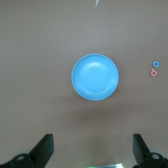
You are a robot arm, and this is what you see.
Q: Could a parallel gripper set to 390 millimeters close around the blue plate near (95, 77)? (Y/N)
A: Y.
